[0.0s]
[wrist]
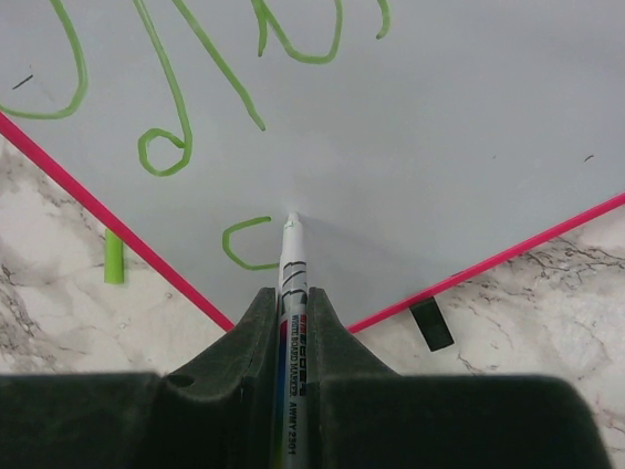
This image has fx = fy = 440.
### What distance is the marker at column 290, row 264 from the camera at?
I'd estimate 0.153 meters.

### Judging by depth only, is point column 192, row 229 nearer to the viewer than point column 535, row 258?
Yes

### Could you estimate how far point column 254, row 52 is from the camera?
Looks like 0.150 meters.

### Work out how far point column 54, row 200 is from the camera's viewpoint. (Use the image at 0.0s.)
Approximately 0.349 meters.

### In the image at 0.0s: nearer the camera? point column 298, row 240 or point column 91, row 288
Point column 298, row 240, I think.

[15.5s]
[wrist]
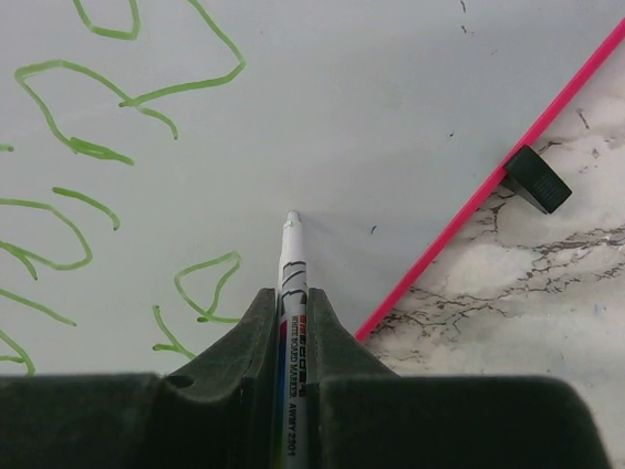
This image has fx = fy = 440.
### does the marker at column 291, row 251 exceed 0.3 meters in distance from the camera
No

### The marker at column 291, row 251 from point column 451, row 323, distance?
0.106 meters or so.

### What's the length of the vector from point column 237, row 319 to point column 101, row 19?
Just about 0.129 meters.

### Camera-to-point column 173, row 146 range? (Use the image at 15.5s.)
Somewhere near 0.164 meters.

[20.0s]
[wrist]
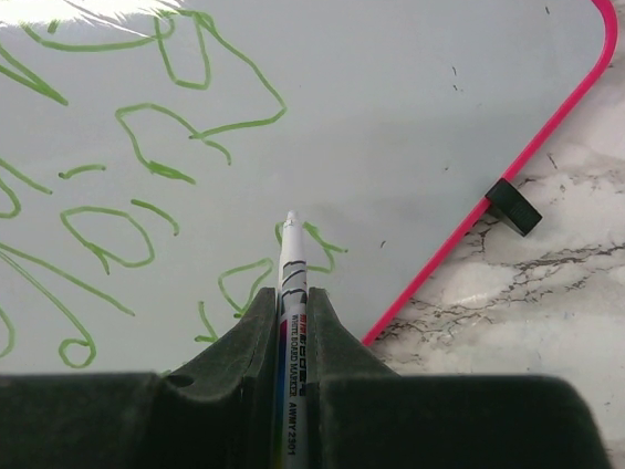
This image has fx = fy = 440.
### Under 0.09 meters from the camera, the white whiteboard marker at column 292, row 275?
No

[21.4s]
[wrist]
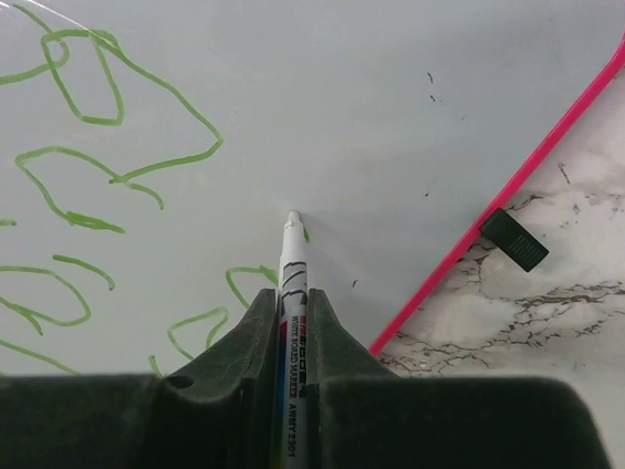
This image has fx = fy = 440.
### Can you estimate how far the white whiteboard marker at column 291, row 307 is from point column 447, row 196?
roughly 0.100 meters

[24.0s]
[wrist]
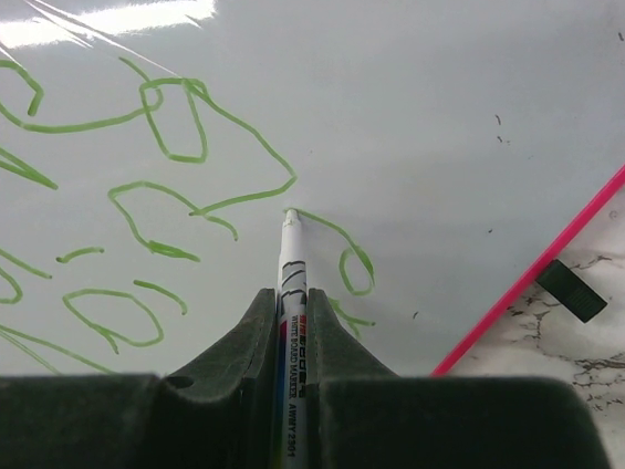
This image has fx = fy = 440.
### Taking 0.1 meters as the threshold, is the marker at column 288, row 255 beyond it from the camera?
Yes

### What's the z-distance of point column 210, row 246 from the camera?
Point column 210, row 246 sits about 0.195 meters away.

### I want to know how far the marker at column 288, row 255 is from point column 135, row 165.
Looks like 0.080 meters.

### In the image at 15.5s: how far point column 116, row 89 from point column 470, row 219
0.170 meters or so.

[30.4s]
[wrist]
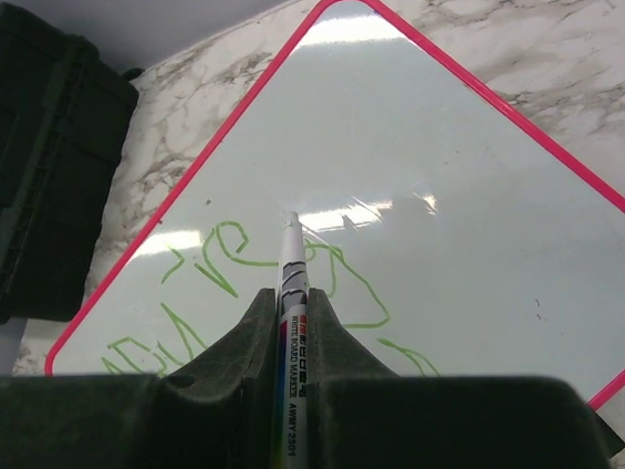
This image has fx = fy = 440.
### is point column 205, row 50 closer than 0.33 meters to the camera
No

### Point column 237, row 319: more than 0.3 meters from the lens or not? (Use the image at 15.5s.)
No

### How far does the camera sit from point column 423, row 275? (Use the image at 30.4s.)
It's 0.260 meters away.

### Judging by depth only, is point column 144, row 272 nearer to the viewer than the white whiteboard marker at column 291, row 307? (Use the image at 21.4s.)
No

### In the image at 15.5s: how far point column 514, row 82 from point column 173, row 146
Somewhere around 0.139 meters.

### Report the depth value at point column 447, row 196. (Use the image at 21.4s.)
Its depth is about 0.193 meters.

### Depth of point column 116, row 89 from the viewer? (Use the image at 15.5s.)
0.153 meters or so.

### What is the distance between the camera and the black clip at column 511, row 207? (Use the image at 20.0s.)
Roughly 0.227 meters from the viewpoint.

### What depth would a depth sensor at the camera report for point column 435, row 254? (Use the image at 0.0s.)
Around 0.209 meters.

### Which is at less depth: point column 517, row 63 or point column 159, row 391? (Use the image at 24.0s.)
It's point column 159, row 391.

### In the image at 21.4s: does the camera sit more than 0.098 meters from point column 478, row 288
Yes

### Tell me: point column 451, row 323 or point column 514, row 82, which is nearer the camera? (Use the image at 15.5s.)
Pretty sure it's point column 514, row 82.

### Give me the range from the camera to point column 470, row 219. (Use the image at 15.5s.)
Roughly 0.220 meters from the viewpoint.

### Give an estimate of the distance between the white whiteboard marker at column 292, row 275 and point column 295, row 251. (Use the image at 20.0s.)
My estimate is 0.016 meters.

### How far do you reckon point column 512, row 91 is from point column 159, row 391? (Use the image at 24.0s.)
They're about 0.185 meters apart.

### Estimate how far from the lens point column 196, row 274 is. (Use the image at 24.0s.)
Point column 196, row 274 sits about 0.199 meters away.

